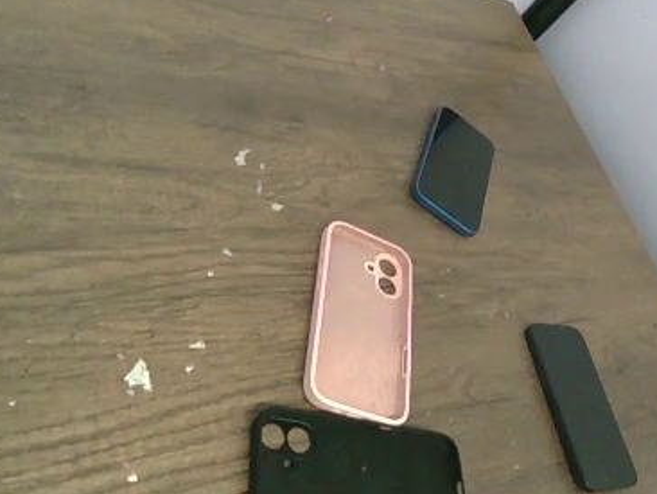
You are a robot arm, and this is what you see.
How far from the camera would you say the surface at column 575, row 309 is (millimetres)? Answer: 650 mm.
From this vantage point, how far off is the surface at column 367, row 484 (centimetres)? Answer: Roughly 43.0 cm from the viewpoint.
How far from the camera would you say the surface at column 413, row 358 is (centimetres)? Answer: Estimated at 51.2 cm.
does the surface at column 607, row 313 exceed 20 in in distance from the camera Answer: yes
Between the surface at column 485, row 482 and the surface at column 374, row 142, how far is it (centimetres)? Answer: Somewhere around 30.1 cm.
